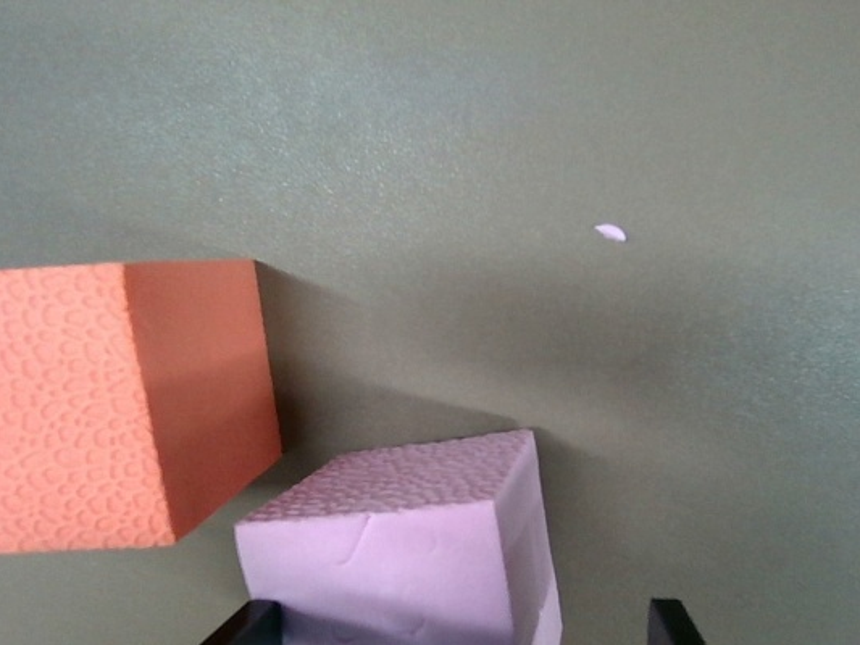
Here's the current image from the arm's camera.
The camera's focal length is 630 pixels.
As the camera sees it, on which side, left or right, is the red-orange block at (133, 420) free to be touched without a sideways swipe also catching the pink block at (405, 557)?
left
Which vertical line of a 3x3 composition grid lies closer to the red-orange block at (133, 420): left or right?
left
